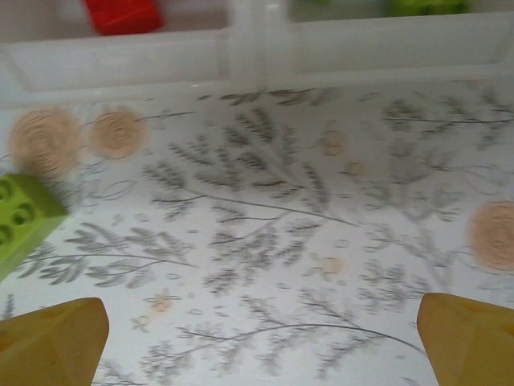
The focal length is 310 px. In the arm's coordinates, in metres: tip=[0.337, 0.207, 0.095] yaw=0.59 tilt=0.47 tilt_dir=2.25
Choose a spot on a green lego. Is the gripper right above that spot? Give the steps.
Green lego: pixel (20, 217)
Going straight down, the gripper lands at: (267, 262)
Error right in the image ~ -0.124 m
Error up in the image ~ 0.027 m
Image right, in the arm's axes = (cos(yaw), sin(yaw)) = (cos(0.59), sin(0.59)) = (0.831, 0.556)
Image up, in the arm's axes = (-sin(yaw), cos(yaw)) = (-0.556, 0.831)
Move = error right * image right + error up * image up = -0.124 * (0.831, 0.556) + 0.027 * (-0.556, 0.831) = (-0.118, -0.047) m
Target = tip + move = (0.337, 0.207) + (-0.118, -0.047) = (0.219, 0.160) m
Distance to move = sqrt((-0.118)**2 + (-0.047)**2) = 0.127 m
Lined up (within 0.02 m)? 0.127 >= 0.02, so no
